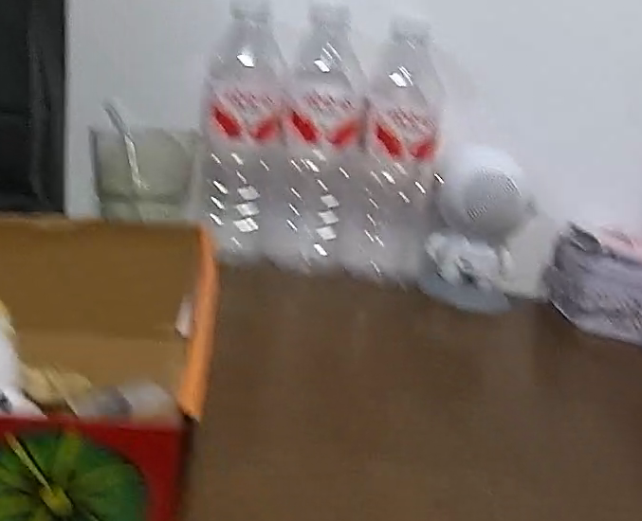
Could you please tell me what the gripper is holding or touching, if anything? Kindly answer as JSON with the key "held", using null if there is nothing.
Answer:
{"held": null}
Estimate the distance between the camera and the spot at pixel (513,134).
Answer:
635 mm or so.
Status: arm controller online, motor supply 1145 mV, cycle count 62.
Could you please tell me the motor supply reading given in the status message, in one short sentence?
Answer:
The motor supply reading is 1145 mV.
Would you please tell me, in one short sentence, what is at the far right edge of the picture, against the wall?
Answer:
It is a small greyish, patterned item that looks like a pouch or packet, with some pink on top.
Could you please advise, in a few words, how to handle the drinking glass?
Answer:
Grip gently and keep upright.
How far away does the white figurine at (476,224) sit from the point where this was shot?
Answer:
I'd say 587 mm.
